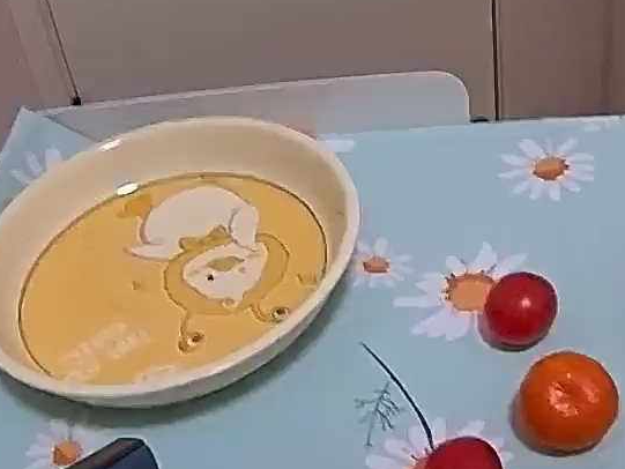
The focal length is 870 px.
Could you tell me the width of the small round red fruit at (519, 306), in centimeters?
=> 3.2 centimeters
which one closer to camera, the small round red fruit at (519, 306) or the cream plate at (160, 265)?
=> the small round red fruit
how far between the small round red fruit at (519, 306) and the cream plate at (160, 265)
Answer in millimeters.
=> 186 millimeters
